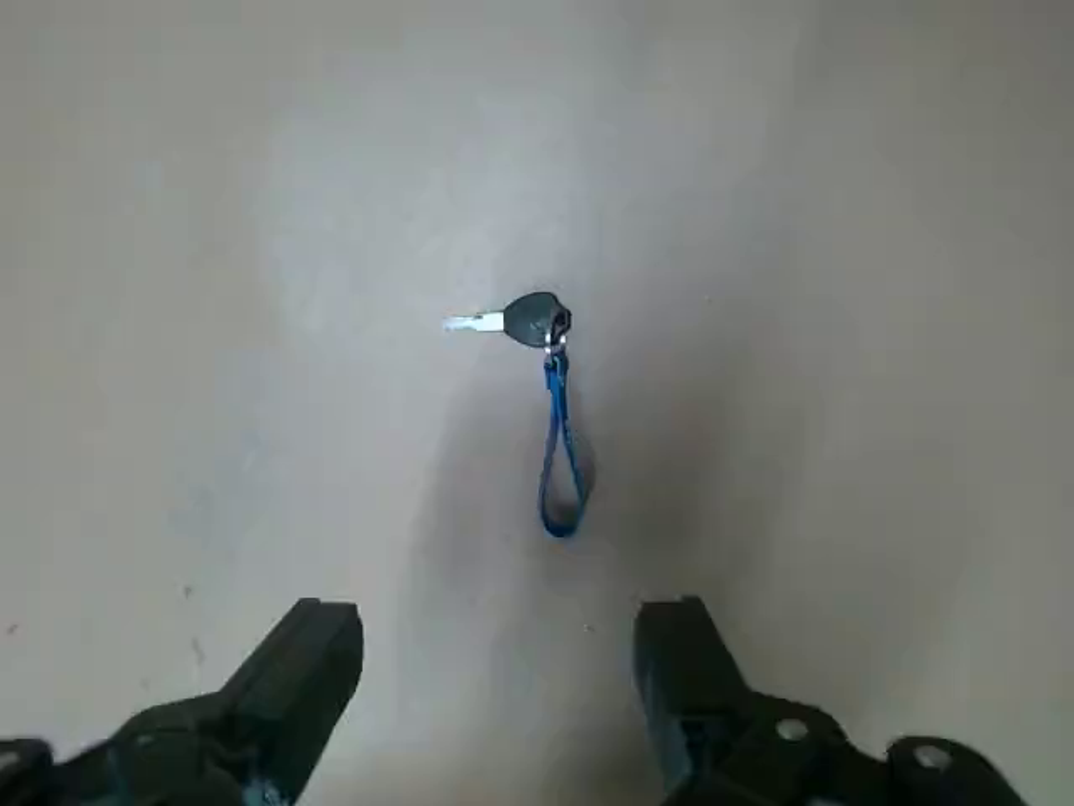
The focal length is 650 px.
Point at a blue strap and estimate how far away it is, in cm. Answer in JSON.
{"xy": [557, 365], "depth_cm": 33.5}
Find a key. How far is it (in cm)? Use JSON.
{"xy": [534, 319], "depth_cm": 33.1}
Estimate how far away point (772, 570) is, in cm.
35.4
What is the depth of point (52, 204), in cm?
32.6
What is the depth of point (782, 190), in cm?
32.3
